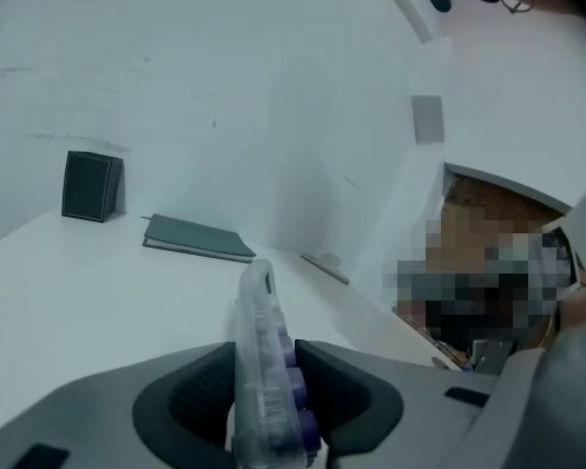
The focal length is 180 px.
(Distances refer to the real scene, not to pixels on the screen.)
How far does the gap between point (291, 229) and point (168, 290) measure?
444 mm

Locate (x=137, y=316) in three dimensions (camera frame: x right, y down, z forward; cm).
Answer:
(-15.2, 7.8, 12.4)

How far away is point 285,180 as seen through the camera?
1.698 feet

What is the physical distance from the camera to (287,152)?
1.606 feet

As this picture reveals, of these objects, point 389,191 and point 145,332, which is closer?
point 145,332

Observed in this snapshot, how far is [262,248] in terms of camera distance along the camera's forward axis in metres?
0.52

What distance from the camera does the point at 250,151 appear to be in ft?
1.42

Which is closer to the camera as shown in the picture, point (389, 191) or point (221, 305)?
point (221, 305)

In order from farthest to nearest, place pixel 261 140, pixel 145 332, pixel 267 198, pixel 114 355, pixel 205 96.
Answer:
pixel 267 198
pixel 261 140
pixel 205 96
pixel 145 332
pixel 114 355

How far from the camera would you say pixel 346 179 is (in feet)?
2.12

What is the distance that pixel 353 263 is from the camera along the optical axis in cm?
86.2

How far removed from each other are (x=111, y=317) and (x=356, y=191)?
76.9 cm

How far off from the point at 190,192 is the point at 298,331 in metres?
0.39

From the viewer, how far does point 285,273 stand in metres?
0.41

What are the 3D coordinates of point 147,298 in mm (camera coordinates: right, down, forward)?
(-162, 70, 152)

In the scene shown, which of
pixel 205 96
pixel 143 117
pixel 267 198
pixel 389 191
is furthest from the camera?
pixel 389 191

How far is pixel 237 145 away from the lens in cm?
41.0

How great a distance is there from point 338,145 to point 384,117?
0.31 metres

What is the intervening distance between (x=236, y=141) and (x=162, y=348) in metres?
0.44

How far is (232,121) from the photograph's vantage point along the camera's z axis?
1.257 ft

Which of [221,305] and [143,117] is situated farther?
[143,117]

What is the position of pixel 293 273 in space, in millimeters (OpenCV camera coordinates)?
(1, 98, 434)

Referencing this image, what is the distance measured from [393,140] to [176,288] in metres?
0.95
